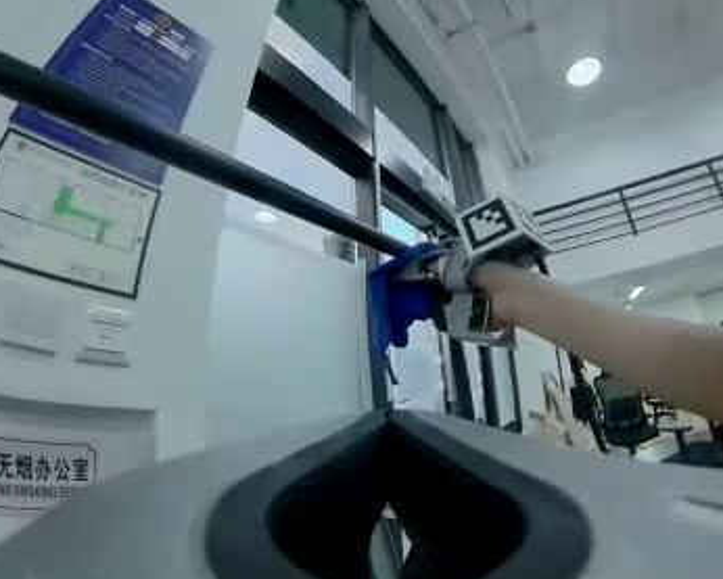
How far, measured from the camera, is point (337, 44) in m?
2.001

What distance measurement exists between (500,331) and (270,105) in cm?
139.7

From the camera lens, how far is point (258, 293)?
3.559ft

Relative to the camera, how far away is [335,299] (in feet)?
4.577

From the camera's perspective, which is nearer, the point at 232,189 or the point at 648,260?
the point at 232,189

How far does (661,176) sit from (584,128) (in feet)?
5.161

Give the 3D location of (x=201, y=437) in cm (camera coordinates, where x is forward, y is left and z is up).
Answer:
(52.8, 29.2, -27.2)

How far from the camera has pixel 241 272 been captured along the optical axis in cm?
105.0

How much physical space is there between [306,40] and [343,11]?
100.2 cm

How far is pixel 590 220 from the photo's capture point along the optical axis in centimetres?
403.6

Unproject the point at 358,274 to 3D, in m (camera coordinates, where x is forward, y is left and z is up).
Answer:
(1.563, 0.016, 0.072)

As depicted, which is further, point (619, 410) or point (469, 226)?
point (619, 410)

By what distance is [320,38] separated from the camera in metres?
1.830

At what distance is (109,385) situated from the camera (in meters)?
0.421

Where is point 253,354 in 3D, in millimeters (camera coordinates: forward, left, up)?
(1018, 354, -215)

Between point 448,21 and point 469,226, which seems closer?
point 469,226

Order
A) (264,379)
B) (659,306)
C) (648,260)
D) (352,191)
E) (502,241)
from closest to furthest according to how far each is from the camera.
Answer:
(502,241), (264,379), (352,191), (648,260), (659,306)

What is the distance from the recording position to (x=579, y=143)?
4.240 metres

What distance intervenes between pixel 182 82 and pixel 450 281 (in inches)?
28.56

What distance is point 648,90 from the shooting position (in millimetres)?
3217

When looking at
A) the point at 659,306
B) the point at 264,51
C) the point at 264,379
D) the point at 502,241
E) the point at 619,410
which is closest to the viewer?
the point at 502,241

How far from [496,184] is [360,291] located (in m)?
3.364

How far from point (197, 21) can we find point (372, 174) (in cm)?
117.7
